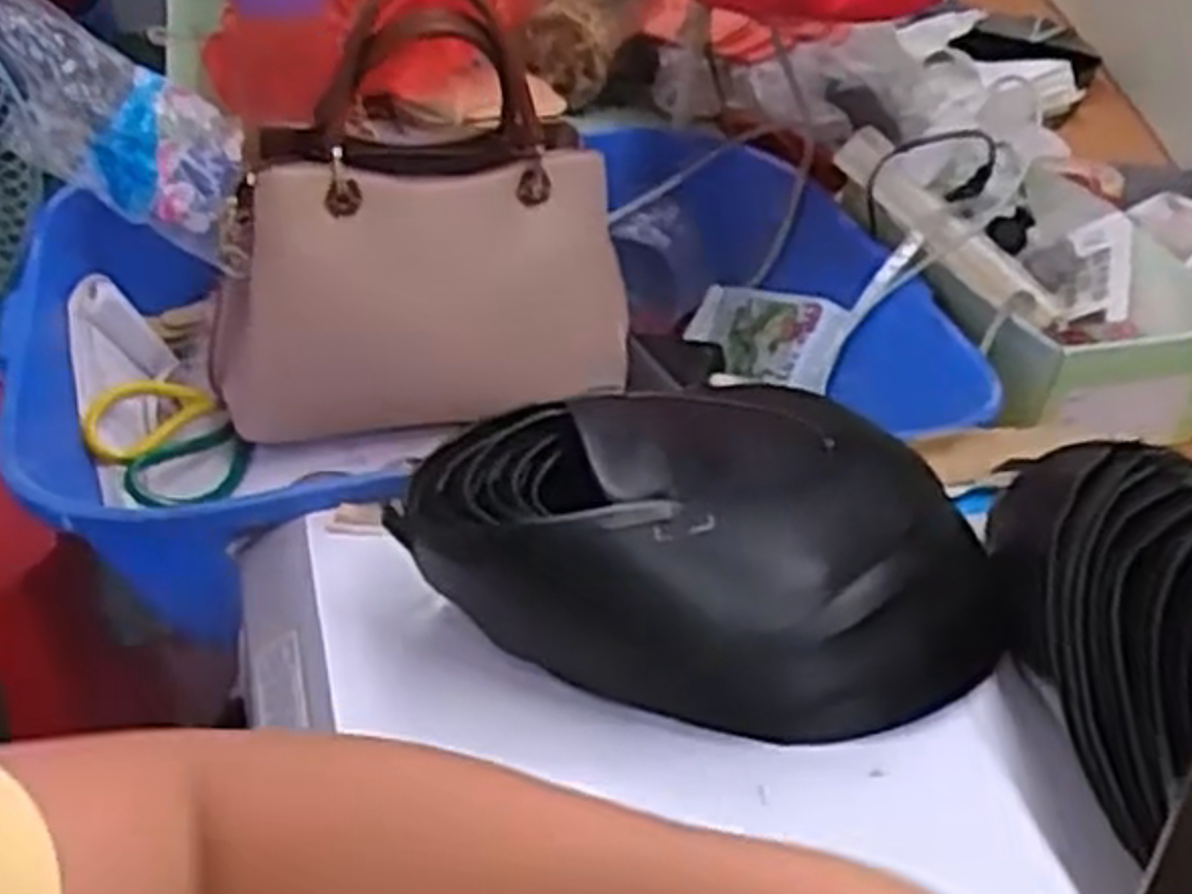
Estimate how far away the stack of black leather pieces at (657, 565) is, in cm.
66.5
